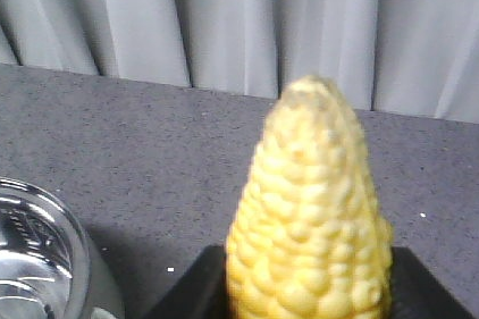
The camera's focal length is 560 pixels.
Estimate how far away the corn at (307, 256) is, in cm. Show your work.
Actual size: about 3.1 cm
Opposite edges: (227, 256), (389, 257)
Size in pixels = sqrt((389 - 227)^2 + (257 - 256)^2) = 162 px
Distance from the camera = focal length * actual size / size in pixels = 560 * 3.1 / 162 = 10.7 cm
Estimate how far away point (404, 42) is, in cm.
67.1
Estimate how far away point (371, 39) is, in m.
0.651
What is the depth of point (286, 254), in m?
0.100
